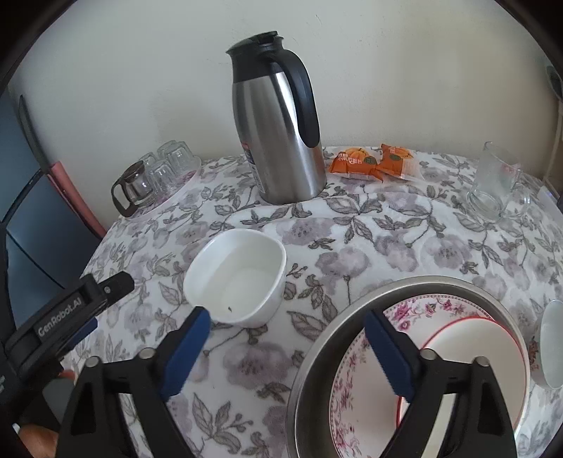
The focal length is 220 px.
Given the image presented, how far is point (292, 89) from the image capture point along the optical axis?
7.34 inches

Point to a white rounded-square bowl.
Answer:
(239, 278)

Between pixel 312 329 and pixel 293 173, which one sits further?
pixel 293 173

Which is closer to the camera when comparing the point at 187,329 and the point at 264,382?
the point at 187,329

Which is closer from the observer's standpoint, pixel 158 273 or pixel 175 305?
pixel 175 305

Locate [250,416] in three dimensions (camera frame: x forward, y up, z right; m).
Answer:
(0.173, -0.175, -0.037)

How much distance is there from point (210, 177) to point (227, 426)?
0.509m

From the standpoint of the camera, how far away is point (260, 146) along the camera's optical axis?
0.285m

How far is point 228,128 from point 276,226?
366 mm

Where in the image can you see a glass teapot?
[135, 186]

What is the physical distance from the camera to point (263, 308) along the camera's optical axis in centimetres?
19.5

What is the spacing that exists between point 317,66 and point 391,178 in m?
0.288

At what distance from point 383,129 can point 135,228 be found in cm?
64.5

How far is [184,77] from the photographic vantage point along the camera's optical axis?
1.262 feet

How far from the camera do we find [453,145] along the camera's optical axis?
0.371 metres

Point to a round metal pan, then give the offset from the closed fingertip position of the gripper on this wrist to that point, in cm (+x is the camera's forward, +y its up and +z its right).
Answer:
(318, 348), offset (2.7, -4.2, 2.5)

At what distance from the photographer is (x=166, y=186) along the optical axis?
1.491 ft

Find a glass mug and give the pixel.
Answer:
[496,183]

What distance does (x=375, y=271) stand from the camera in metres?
0.248

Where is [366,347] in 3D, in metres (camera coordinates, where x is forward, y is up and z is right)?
(0.161, -0.084, 0.069)

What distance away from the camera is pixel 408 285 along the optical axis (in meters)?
0.173

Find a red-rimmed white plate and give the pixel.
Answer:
[468, 352]

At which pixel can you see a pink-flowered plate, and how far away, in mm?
(347, 387), 142 mm
